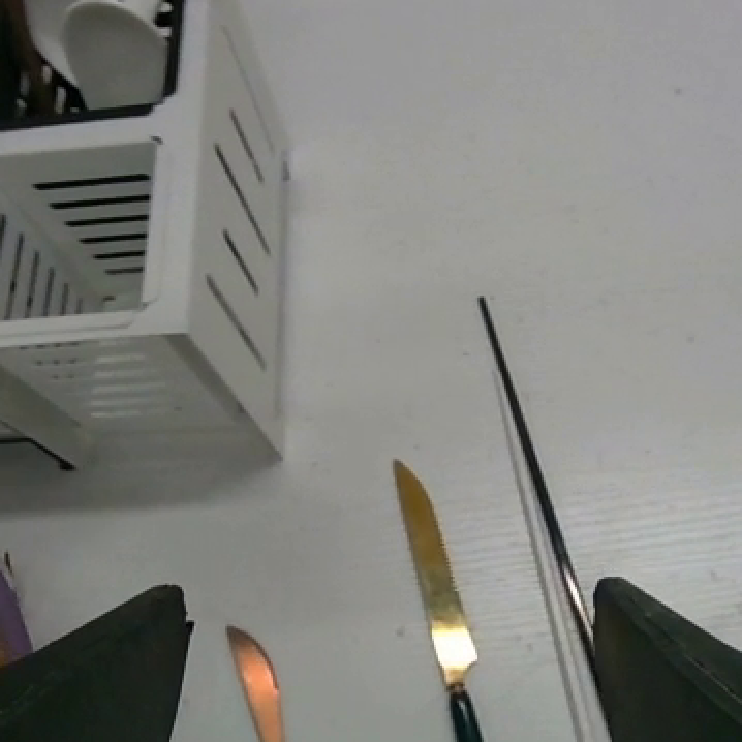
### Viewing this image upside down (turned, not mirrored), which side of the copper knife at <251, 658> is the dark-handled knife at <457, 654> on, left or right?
left

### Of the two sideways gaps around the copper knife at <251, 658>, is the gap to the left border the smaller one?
yes

